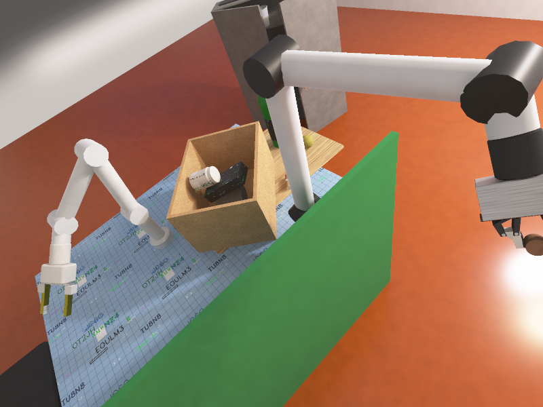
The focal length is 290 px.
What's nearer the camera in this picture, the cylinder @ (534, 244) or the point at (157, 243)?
cylinder @ (534, 244)
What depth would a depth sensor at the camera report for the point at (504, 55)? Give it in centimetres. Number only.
37.4
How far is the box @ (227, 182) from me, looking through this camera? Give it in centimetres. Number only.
100.2
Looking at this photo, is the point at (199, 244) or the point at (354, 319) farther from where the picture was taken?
point at (354, 319)
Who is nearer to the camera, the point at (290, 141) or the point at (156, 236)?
point at (290, 141)
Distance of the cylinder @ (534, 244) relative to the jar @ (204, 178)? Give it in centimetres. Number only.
87.2
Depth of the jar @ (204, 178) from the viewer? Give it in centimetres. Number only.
101.6
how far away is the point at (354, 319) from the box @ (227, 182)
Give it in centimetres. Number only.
88.8
